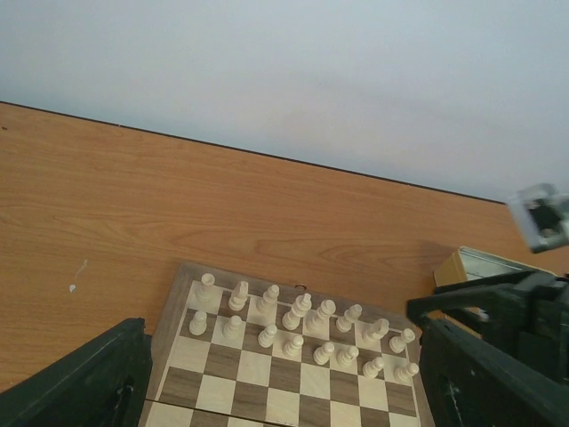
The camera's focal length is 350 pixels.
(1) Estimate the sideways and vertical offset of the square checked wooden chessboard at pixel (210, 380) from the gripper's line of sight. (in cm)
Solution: 6.7 to the left; 19.3 down
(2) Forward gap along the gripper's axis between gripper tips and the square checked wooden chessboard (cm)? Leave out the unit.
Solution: 14.6
